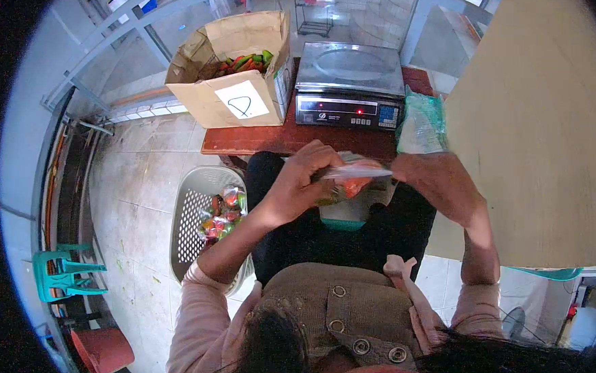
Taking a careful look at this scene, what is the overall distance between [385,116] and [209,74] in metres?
0.695

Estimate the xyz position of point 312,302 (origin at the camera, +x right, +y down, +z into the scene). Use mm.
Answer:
(16, 151, 241)

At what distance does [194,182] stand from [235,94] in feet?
1.340

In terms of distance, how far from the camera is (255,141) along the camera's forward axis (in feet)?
2.229

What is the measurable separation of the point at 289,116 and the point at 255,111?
13.8cm

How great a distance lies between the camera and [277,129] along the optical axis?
674 mm

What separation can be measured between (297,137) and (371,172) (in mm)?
434

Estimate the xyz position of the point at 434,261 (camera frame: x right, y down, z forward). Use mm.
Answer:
(711, 405, 879)

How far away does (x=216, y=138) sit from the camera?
71.1 centimetres

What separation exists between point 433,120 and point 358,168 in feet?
1.781

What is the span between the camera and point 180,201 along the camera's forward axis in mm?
695

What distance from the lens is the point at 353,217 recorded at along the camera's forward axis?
0.515m

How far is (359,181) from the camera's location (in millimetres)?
303

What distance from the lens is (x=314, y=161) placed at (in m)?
0.259

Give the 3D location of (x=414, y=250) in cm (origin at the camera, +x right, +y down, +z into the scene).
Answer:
(31.3, 17.9, 48.5)

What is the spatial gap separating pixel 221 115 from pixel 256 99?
18.1 cm

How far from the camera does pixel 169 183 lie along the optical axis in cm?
118.6

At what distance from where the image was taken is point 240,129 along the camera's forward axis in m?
0.705
